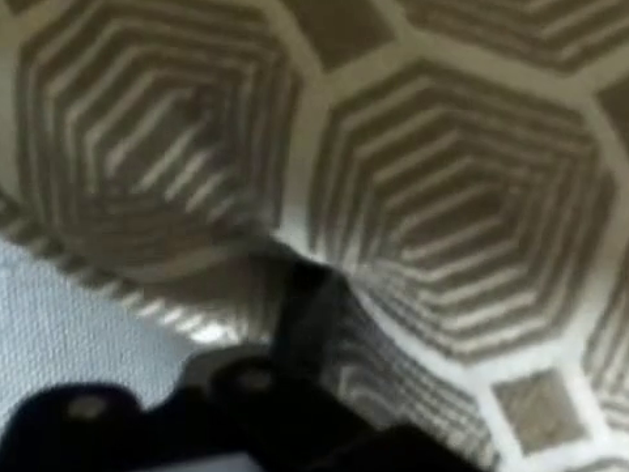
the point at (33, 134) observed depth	133 mm
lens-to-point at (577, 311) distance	133 mm
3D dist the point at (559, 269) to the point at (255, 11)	55 mm
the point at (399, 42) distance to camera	130 mm
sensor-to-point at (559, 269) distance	132 mm
